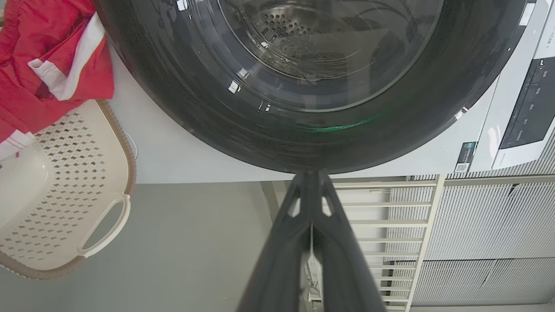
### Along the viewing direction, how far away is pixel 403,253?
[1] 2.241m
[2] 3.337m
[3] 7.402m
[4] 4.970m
1

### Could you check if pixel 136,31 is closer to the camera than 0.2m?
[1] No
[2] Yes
1

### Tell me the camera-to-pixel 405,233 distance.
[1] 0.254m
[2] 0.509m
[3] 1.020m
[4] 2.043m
4

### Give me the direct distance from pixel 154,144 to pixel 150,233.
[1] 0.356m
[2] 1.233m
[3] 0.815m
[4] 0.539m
1

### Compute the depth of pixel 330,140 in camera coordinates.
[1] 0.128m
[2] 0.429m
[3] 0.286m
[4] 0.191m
2

